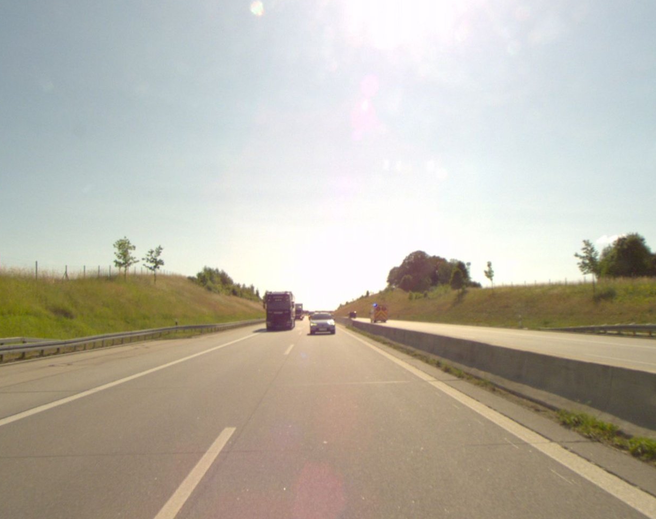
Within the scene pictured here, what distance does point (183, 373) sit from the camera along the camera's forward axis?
13.9 metres

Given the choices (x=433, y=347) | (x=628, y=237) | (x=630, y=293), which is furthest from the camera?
(x=628, y=237)

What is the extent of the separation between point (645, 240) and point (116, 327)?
7309 centimetres

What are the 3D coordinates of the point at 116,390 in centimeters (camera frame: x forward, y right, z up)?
(1077, -489, -304)

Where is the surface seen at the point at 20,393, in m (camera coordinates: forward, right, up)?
(10.74, -7.15, -3.11)

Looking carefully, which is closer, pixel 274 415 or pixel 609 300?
pixel 274 415

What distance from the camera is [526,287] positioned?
68.3m

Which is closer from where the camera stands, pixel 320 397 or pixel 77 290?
pixel 320 397

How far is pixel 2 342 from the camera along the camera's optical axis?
55.4 ft

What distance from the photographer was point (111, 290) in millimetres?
37895

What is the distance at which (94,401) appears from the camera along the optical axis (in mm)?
9356

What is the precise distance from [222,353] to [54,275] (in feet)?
62.7

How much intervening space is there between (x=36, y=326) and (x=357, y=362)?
56.3 ft

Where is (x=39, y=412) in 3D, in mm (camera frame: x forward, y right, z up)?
(8447, -5300, -2794)

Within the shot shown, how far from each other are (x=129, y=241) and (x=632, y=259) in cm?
6697

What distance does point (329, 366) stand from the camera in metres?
14.7

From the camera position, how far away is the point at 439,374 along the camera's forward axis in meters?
12.1

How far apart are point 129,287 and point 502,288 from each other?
175ft

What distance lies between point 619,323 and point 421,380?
91.1ft

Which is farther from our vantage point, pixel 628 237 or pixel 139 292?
pixel 628 237

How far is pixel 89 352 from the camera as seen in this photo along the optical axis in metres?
22.7

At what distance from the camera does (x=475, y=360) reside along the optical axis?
11.1 m

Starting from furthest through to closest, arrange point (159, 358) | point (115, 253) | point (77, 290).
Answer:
1. point (115, 253)
2. point (77, 290)
3. point (159, 358)
